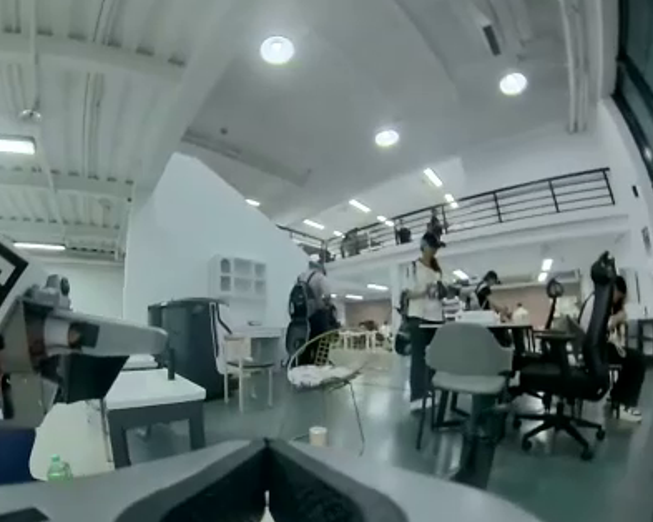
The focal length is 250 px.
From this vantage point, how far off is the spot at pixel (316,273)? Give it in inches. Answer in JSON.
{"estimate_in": 125.5}
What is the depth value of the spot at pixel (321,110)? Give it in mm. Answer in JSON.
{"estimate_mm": 5678}
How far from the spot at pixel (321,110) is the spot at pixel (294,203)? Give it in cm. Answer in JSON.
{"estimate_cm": 355.7}
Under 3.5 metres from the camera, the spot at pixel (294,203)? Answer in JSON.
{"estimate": false}
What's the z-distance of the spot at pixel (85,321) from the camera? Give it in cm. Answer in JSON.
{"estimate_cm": 13.6}
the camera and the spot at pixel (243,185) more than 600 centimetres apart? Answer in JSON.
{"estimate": true}
